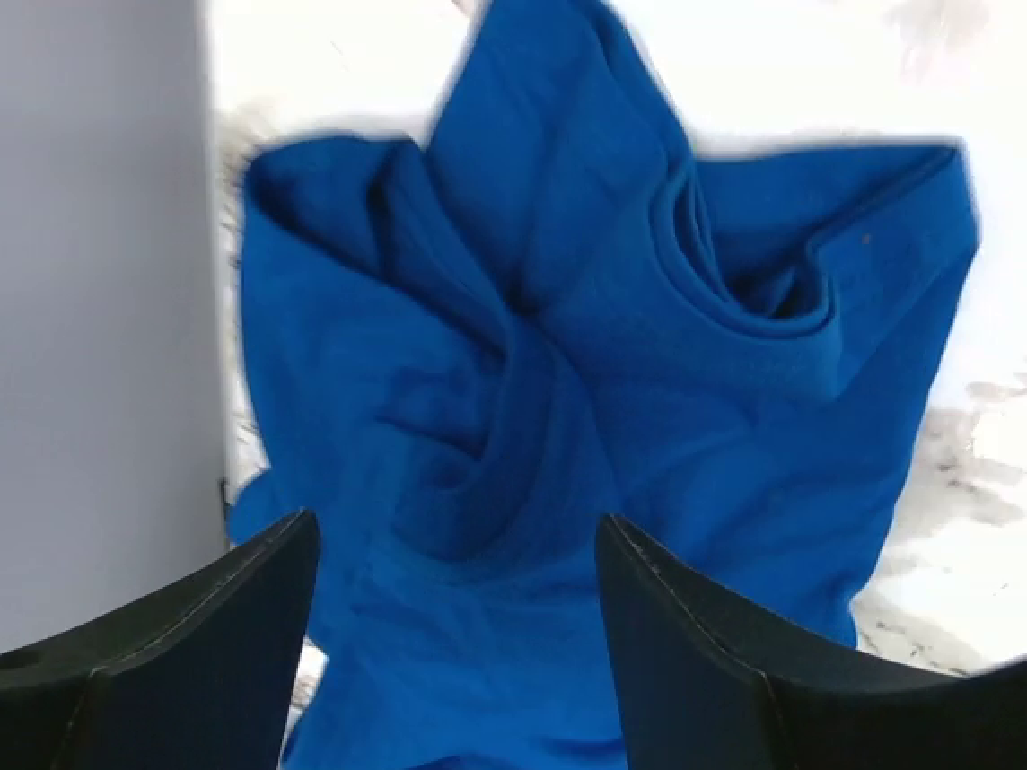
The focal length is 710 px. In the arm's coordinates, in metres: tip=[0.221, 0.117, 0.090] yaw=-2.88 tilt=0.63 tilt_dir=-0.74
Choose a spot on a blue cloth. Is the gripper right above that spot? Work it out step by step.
Blue cloth: pixel (543, 322)
Going straight down, the gripper lands at: (525, 453)
Error right in the image ≈ -0.002 m
Error up in the image ≈ 0.032 m
Image right, in the arm's axes = (cos(yaw), sin(yaw)) = (cos(-2.88), sin(-2.88)) = (-0.966, -0.259)
Image up, in the arm's axes = (-sin(yaw), cos(yaw)) = (0.259, -0.966)
Move = error right * image right + error up * image up = -0.002 * (-0.966, -0.259) + 0.032 * (0.259, -0.966) = (0.010, -0.030) m
Goal = tip + move = (0.221, 0.117) + (0.010, -0.030) = (0.231, 0.087) m
Distance to move = sqrt(0.010^2 + (-0.030)^2) = 0.032 m
Lined up (within 0.02 m)? 0.032 >= 0.02, so no
